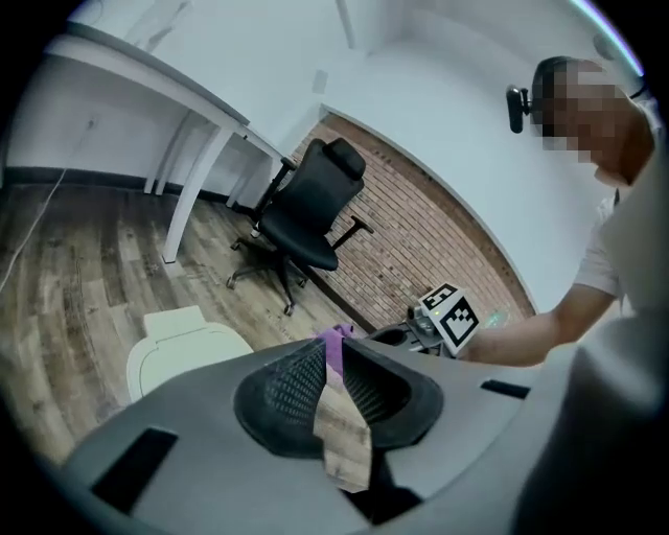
Operator: The spot at pixel column 201, row 164 from the chair located at column 308, row 204, distance? (Unit: centimeters) Digits only.
Robot: 72
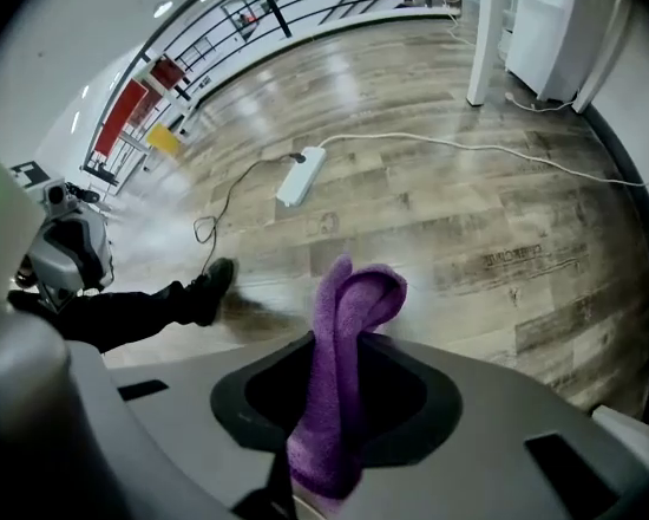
Operator: The black shoe located at column 211, row 285 from the cloth located at column 340, row 378, distance? (Unit: centimeters) Digits only.
Robot: 62
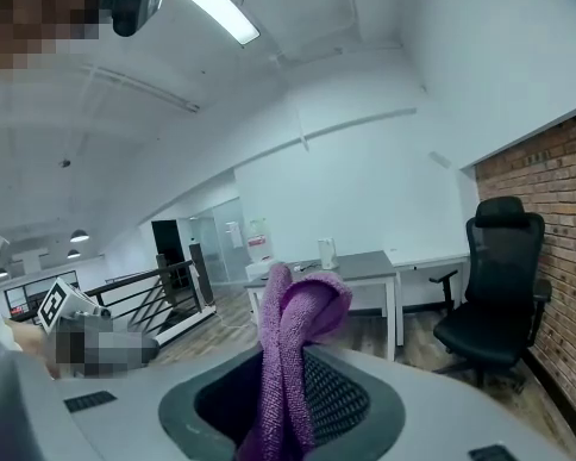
Operator: The cloth located at column 289, row 384 from the spot at pixel column 154, row 209, distance? (Unit: centimeters) Digits only.
Robot: 410
